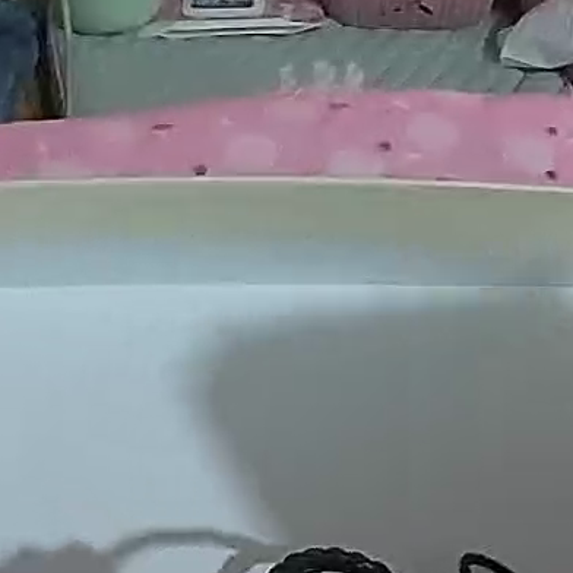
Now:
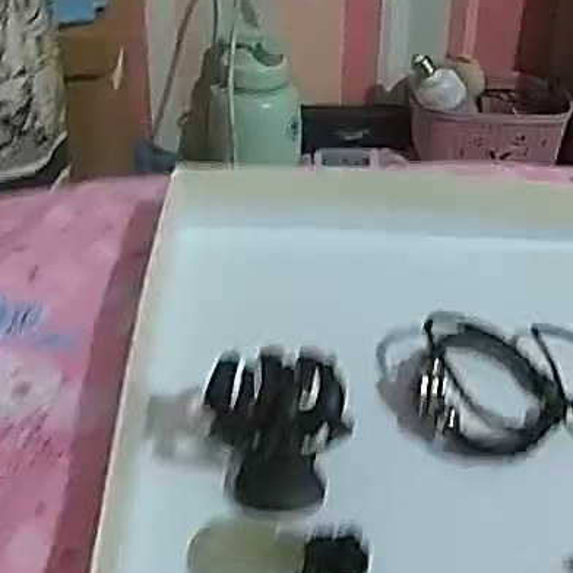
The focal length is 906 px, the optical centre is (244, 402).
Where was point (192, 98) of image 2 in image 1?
out of view
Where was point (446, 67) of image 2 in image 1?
out of view
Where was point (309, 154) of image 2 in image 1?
out of view
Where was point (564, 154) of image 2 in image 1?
out of view
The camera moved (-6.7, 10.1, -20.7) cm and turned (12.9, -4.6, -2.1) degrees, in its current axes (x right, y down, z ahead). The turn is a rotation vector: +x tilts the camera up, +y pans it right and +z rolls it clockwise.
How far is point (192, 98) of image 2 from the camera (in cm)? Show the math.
Same point in image 1: out of view, so can't triangulate
Depth ≈ 108.3 cm
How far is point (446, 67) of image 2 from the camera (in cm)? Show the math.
Same point in image 1: out of view, so can't triangulate
Depth ≈ 100.8 cm
